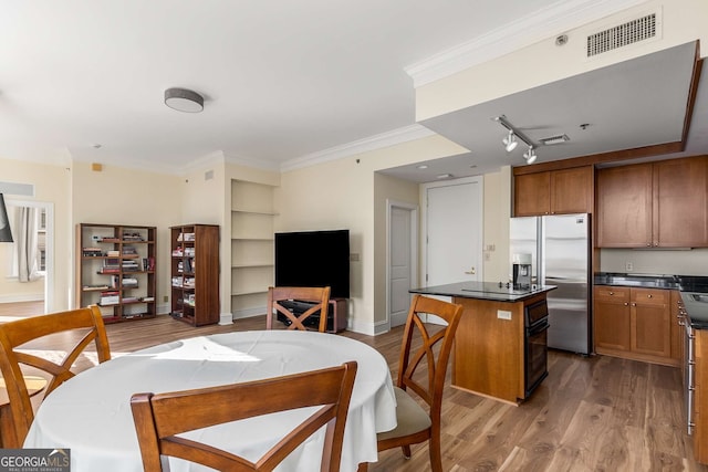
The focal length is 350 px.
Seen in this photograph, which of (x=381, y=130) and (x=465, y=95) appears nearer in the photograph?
(x=465, y=95)

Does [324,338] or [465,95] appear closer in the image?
[324,338]

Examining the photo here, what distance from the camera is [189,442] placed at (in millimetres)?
715

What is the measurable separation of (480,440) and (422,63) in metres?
2.92

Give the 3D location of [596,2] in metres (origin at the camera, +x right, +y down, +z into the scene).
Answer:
(1.51, -1.45, 2.16)

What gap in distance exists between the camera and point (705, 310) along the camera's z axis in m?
2.41

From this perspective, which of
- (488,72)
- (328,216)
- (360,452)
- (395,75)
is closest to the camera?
(360,452)

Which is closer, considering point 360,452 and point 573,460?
point 360,452

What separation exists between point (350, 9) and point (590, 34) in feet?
5.10

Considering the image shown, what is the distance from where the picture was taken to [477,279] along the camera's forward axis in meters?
5.32

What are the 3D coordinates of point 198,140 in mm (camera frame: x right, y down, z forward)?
(-2289, -1401, 5125)

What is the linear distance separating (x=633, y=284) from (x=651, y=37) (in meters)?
3.03

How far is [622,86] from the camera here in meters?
2.41

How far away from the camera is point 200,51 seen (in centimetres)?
278

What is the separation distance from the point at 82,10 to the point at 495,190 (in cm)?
489

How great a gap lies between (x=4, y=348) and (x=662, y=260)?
5.92 meters

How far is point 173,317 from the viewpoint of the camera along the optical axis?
20.7 ft

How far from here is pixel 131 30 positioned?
252 cm

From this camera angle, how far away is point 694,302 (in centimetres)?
265

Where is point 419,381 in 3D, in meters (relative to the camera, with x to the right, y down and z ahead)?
(0.64, 1.42, 3.38)

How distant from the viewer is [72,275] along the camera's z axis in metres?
5.75

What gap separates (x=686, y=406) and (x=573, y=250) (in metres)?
1.98

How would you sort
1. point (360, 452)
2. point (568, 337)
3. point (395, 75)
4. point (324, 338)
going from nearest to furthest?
point (360, 452)
point (324, 338)
point (395, 75)
point (568, 337)
